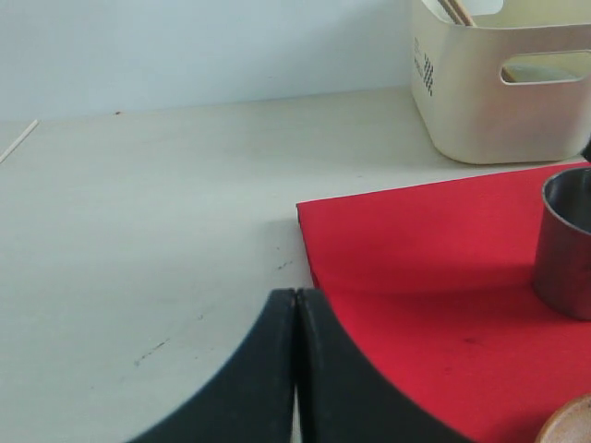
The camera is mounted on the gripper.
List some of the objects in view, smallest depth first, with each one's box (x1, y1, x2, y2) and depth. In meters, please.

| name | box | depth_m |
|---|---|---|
| metal cup | [533, 167, 591, 320] | 0.289 |
| red cloth | [298, 166, 591, 443] | 0.336 |
| white plastic basket | [412, 0, 591, 164] | 0.447 |

